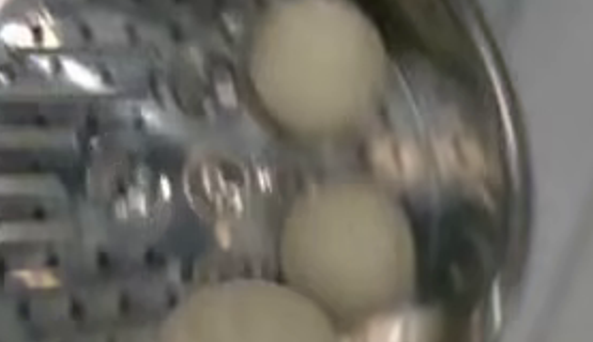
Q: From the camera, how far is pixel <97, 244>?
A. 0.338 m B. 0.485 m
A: A. 0.338 m
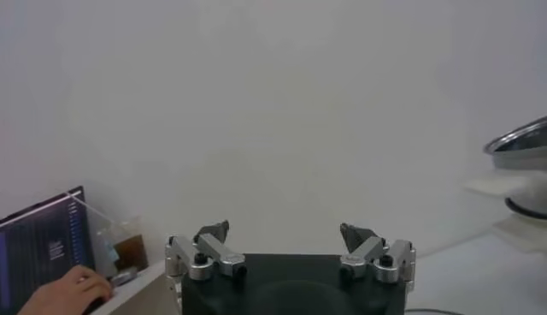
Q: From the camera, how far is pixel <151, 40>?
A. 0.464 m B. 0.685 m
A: B. 0.685 m
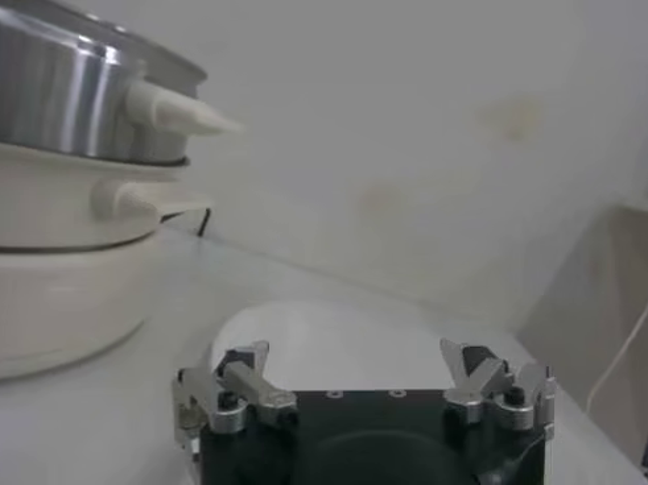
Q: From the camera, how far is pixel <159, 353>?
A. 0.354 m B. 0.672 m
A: A. 0.354 m
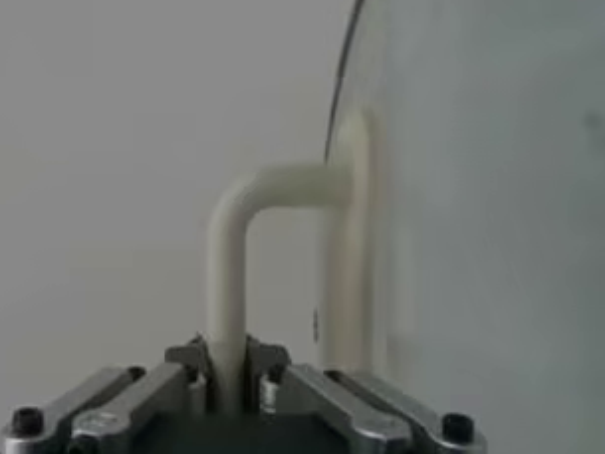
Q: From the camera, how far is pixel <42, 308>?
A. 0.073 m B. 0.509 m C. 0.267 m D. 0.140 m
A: B. 0.509 m
